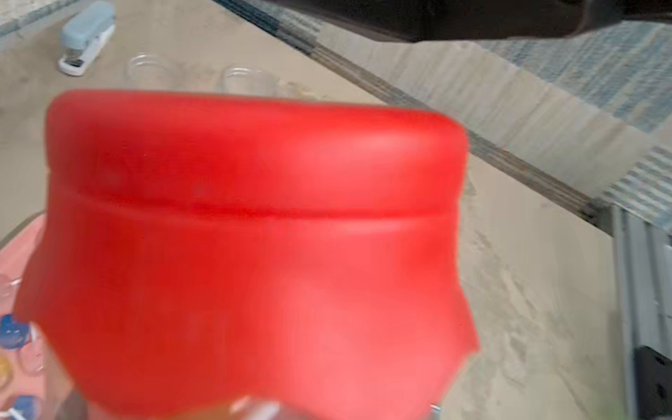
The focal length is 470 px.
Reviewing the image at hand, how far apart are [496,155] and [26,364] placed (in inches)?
24.07

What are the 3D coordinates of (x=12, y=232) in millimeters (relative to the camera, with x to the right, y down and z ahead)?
(-270, 19, 357)

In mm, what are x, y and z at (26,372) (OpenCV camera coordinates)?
(-213, 105, 309)

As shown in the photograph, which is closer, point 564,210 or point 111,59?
point 111,59

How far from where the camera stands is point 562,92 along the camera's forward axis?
636 millimetres

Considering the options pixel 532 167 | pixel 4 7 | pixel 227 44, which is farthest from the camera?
pixel 532 167

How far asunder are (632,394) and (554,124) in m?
0.292

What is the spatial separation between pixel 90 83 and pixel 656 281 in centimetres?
66.6

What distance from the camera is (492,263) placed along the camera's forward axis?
0.557 meters

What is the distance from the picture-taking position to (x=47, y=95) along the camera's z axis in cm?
44.6

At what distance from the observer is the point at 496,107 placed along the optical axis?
0.675 meters

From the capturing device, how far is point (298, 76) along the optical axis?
0.623 meters

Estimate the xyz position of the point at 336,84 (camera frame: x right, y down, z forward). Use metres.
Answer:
(-0.004, -0.162, 0.643)

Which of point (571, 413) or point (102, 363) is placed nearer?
point (102, 363)

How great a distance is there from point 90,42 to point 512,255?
51.2cm

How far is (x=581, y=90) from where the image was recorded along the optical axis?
628 millimetres

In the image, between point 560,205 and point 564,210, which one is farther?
point 560,205

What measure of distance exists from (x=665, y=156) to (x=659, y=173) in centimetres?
2.3

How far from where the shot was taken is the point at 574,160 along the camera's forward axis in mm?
688

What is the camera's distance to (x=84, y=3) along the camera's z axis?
1.848 ft

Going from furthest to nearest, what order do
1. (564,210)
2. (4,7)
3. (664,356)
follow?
(564,210), (664,356), (4,7)

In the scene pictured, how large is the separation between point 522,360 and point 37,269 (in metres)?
0.492

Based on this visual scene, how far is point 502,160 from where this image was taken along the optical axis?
71.4 centimetres
